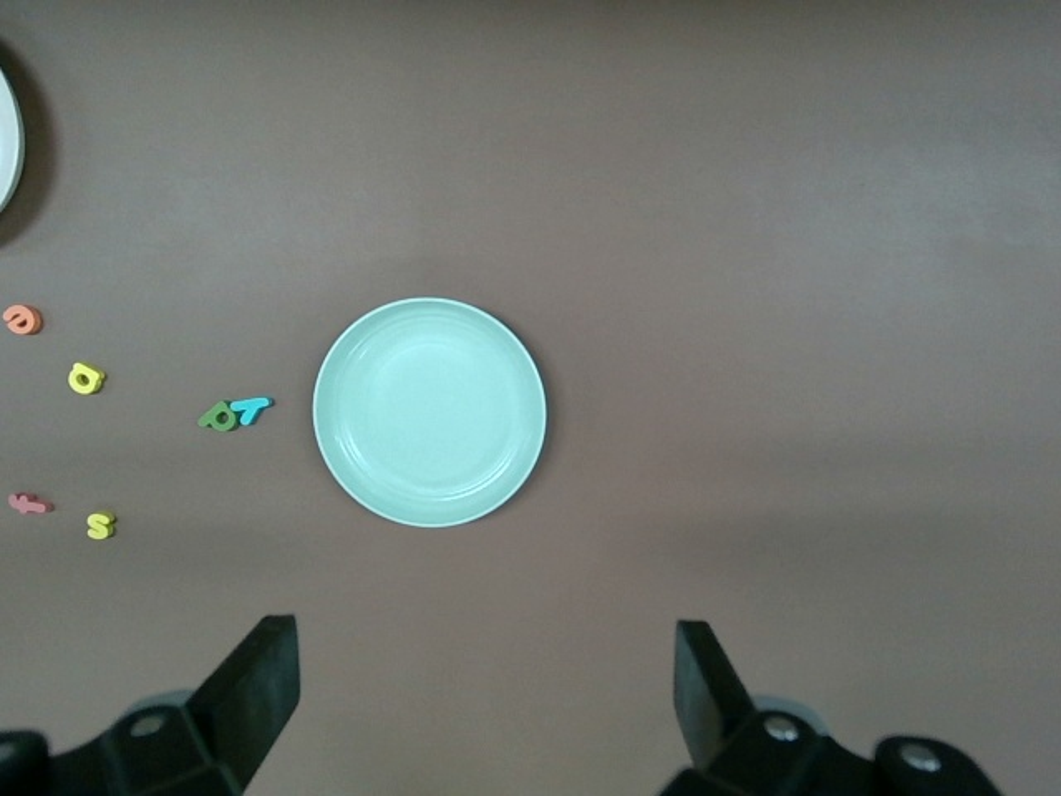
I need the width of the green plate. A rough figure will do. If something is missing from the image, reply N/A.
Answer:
Approximately 199 mm
